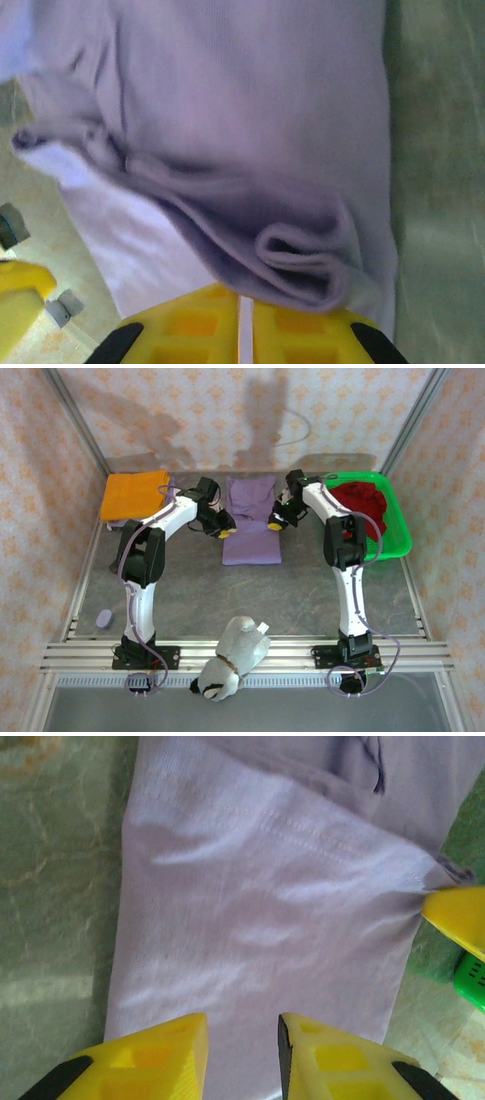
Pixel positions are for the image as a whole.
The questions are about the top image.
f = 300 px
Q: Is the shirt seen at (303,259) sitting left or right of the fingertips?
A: Right
